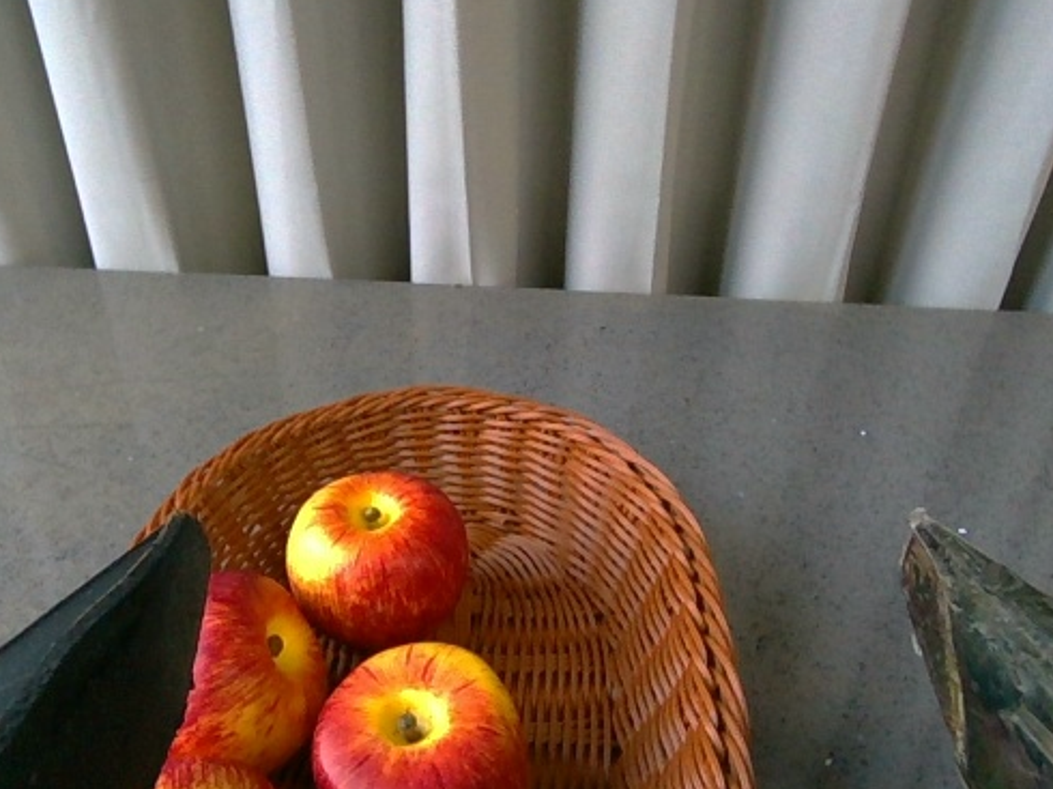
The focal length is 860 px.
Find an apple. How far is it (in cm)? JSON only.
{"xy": [420, 749], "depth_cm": 25.8}
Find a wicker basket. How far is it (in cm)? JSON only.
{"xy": [592, 605], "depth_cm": 38.6}
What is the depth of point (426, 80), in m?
0.597
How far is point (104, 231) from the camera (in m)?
0.710
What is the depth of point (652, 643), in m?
0.332
